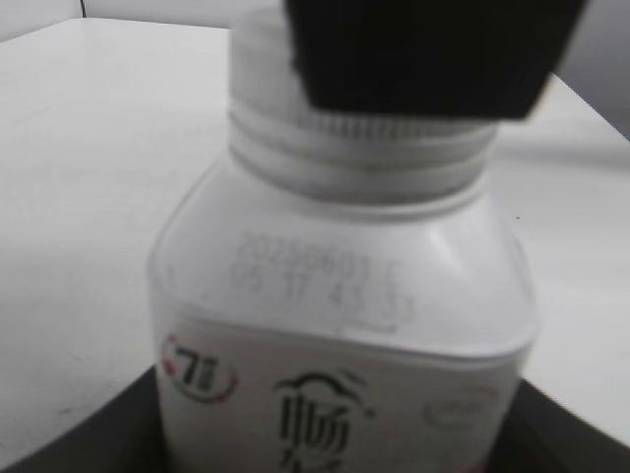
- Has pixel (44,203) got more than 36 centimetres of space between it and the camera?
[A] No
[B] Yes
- A
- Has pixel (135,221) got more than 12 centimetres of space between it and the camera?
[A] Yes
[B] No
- A
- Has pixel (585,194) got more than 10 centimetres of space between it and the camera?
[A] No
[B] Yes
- B
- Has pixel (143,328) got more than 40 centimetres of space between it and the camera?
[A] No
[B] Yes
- A
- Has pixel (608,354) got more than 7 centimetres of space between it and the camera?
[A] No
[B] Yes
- B
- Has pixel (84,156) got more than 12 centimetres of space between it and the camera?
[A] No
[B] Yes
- B
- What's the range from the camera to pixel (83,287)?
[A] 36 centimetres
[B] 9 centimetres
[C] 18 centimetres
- C
